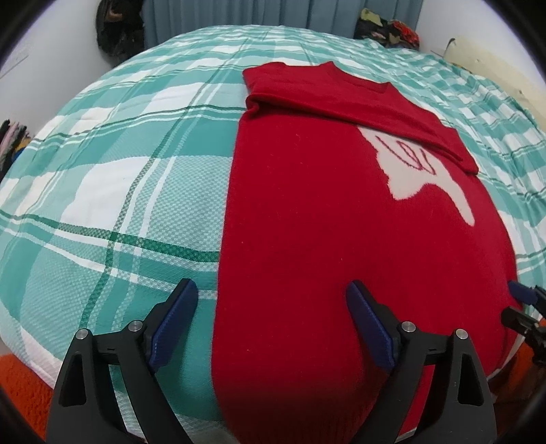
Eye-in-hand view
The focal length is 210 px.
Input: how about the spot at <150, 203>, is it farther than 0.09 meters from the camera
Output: yep
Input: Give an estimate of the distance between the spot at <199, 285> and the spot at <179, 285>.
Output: around 0.010 meters
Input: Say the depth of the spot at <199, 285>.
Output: around 0.094 meters
